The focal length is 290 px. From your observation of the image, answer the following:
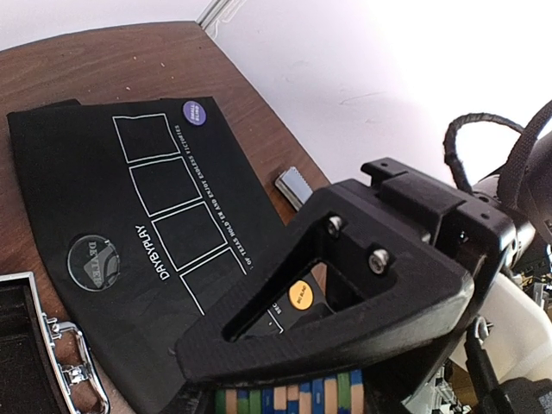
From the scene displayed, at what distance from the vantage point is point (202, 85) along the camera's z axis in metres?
0.526

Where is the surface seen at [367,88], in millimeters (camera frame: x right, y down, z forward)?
(195, -294, 614)

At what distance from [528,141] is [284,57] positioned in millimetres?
662

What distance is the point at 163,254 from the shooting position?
335 millimetres

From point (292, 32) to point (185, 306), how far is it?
638mm

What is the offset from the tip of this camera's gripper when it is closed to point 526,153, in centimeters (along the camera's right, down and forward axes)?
(11.8, -8.3, 1.3)

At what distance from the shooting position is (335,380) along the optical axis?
6.8 cm

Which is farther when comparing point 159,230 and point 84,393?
point 159,230

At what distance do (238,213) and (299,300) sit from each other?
0.173 metres

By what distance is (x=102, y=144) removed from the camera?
0.320 m

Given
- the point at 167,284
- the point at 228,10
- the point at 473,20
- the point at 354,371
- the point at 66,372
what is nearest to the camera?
the point at 354,371

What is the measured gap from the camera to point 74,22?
1.079ft

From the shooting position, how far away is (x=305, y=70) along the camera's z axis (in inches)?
25.55

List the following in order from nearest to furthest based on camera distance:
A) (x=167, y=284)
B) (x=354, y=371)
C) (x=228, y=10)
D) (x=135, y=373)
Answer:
(x=354, y=371), (x=135, y=373), (x=167, y=284), (x=228, y=10)

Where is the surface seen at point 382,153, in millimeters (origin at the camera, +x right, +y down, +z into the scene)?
(242, -150, 677)

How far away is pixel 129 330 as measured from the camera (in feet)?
0.871

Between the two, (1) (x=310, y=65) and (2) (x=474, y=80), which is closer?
(2) (x=474, y=80)

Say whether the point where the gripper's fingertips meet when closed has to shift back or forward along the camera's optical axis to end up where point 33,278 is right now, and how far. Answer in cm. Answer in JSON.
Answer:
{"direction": "forward", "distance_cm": 10.2}

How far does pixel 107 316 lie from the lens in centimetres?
25.4

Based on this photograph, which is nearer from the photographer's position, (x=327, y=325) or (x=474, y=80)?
(x=327, y=325)

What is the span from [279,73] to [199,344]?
2.364ft

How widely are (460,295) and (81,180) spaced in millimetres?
367

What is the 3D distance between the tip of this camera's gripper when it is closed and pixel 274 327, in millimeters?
335

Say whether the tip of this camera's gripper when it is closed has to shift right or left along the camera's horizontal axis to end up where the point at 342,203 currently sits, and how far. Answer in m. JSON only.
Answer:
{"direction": "right", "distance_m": 0.018}

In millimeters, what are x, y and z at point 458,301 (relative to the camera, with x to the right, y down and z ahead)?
(44, 22, 62)

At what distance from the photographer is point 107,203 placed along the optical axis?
0.993 feet

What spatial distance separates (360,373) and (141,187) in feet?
1.160
